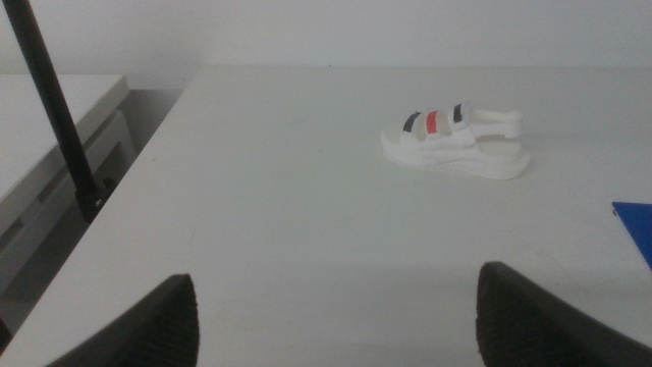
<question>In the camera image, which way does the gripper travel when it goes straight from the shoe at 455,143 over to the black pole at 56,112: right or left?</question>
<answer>left</answer>
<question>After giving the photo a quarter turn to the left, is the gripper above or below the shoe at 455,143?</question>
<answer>below</answer>
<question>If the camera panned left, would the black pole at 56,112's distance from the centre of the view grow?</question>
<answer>no</answer>
